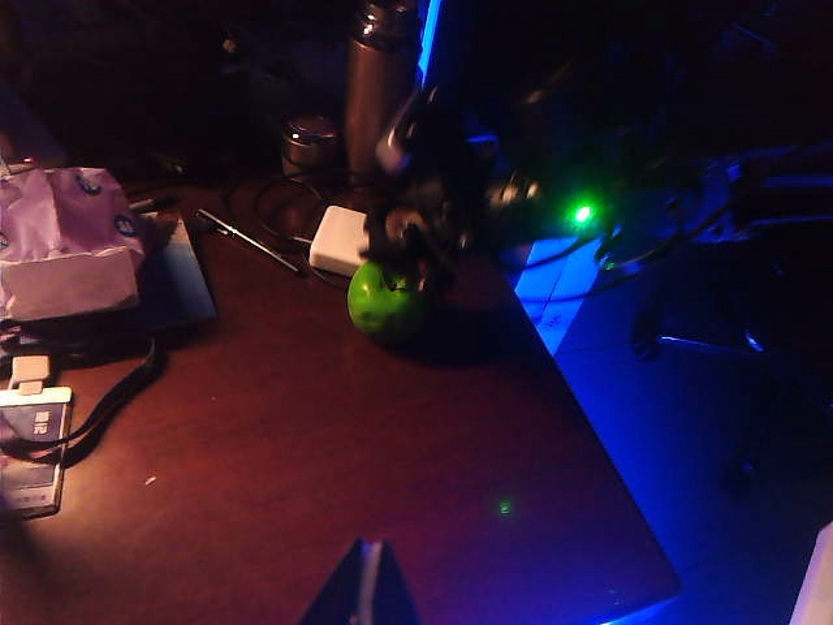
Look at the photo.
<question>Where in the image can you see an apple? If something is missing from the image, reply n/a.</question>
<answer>387,304</answer>
